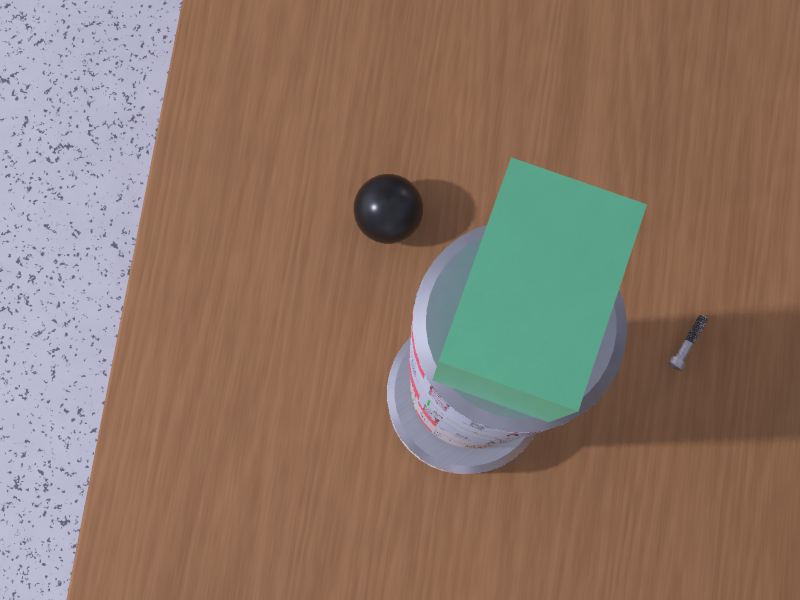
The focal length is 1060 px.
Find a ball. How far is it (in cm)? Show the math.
Location: (388, 208)
Edges: (353, 209), (422, 209)
Apparent size = 422 - 353 = 69 px
Physical size ~ 3.8 cm
Distance = focal length * physical size / apparent size = 1060 * 3.8 / 69 = 58.4 cm
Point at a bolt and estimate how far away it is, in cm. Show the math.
Location: (687, 344)
Edges: (673, 367), (706, 318)
Apparent size = sqrt((706 - 673)**2 + (367 - 318)**2) = 59 px
Physical size ~ 3.5 cm
Distance = focal length * physical size / apparent size = 1060 * 3.5 / 59 = 62.9 cm
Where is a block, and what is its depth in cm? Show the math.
Location: (540, 293)
Edges: (471, 269), (609, 317)
Apparent size = sqrt((609 - 471)**2 + (317 - 269)**2) = 146 px
Physical size ~ 3.7 cm
Distance = focal length * physical size / apparent size = 1060 * 3.7 / 146 = 26.9 cm
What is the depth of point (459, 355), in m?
0.267
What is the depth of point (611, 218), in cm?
27.3
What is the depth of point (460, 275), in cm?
32.5
